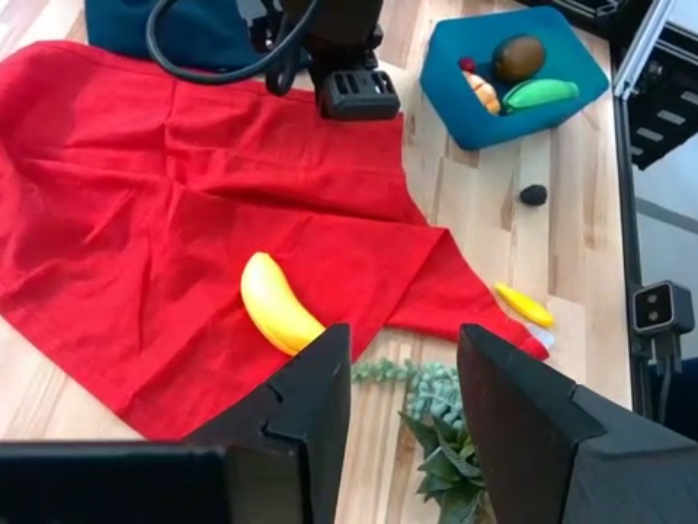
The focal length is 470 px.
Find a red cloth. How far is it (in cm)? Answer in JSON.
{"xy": [115, 176], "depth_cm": 37.1}
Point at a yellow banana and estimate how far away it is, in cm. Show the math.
Location: (522, 304)
Opposite edges: (495, 286), (552, 324)
Size in pixels = √((552 - 495)² + (324 - 286)²) = 69 px
Actual size ≈ 6.4 cm
Depth = focal length · actual size / size in pixels = 470 · 6.4 / 69 = 43.6 cm
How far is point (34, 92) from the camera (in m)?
0.382
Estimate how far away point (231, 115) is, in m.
0.439
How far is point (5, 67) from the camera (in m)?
0.371
